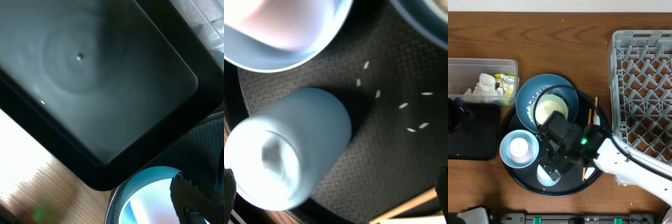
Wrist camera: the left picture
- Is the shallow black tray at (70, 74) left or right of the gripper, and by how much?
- left by 1.7 cm
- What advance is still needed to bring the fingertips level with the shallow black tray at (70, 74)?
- 16.3 cm
